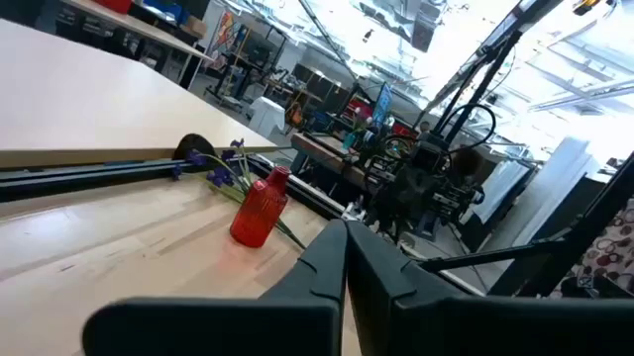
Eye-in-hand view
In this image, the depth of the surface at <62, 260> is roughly 298 millimeters.
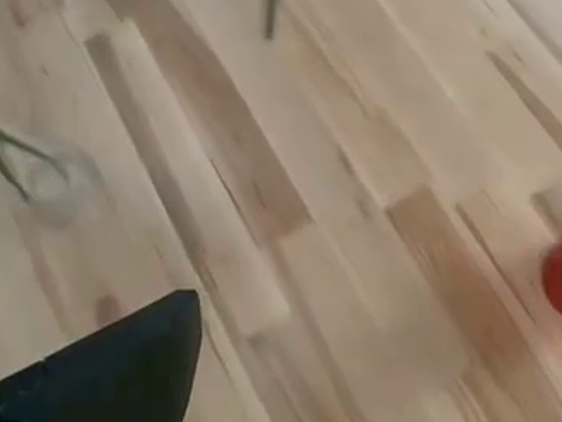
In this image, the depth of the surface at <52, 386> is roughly 70 millimeters.
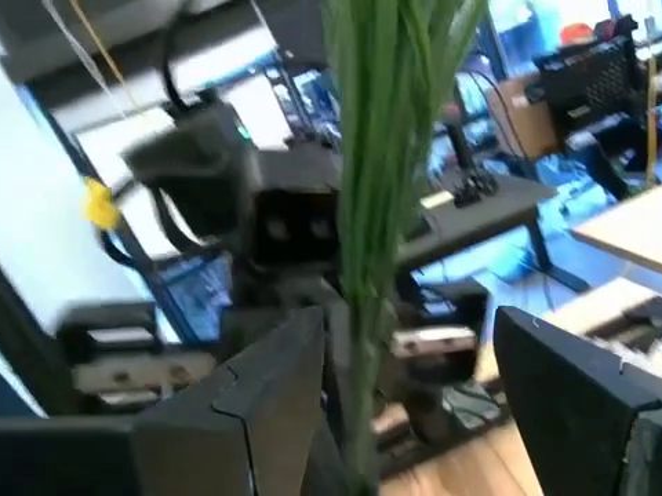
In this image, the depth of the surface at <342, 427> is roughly 139 millimeters.
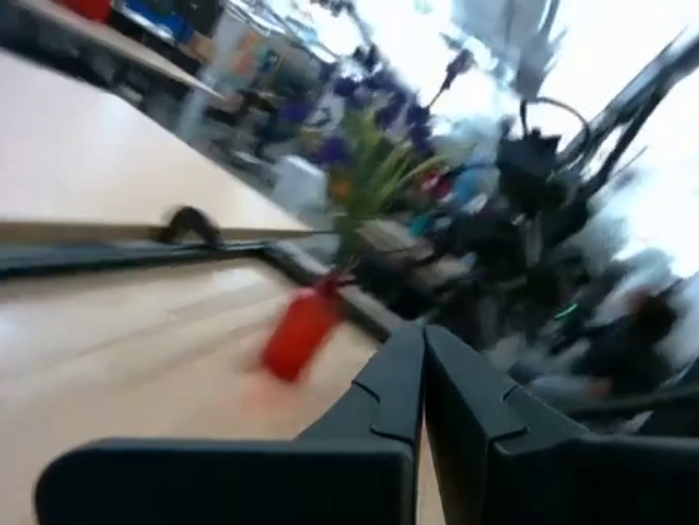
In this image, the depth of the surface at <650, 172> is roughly 3645 millimeters.
